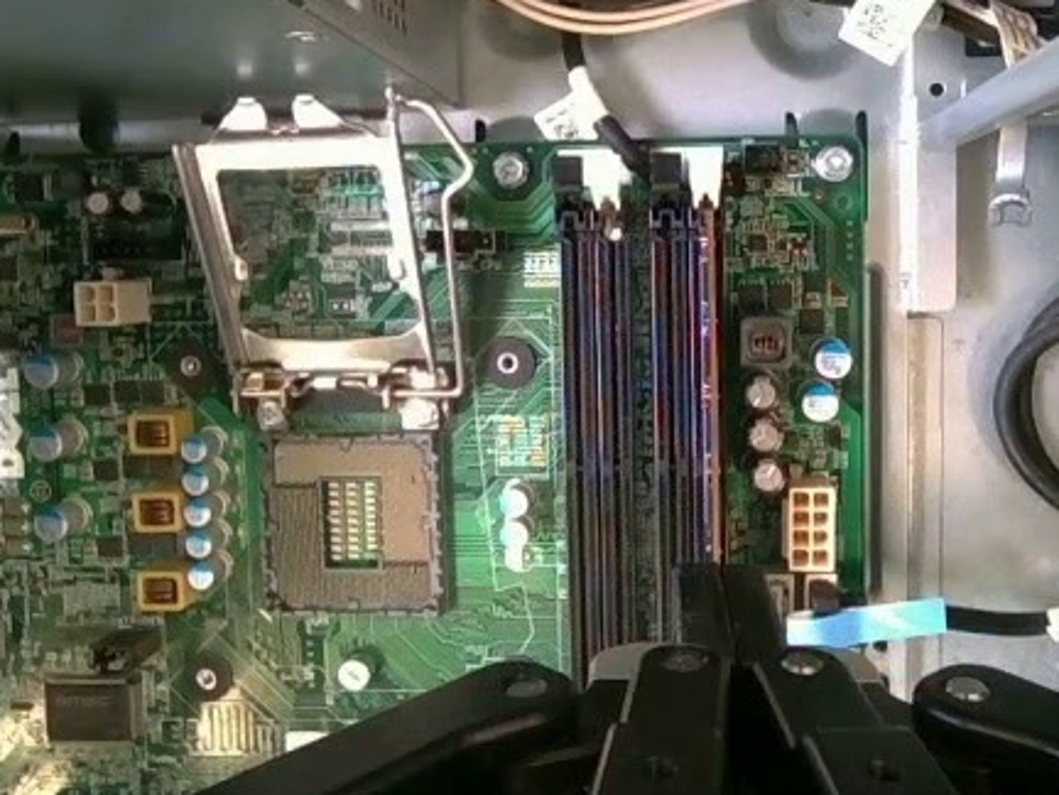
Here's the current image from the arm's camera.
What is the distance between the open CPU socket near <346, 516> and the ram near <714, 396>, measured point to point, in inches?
Around 3.6 inches, point to point.
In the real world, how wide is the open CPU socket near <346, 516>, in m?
I'd put it at 0.040 metres.
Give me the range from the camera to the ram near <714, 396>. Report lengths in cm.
Maybe 20.8 centimetres.
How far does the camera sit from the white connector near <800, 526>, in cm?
It's 21.0 centimetres away.
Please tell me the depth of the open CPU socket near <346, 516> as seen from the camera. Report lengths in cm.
Its depth is about 22.4 centimetres.
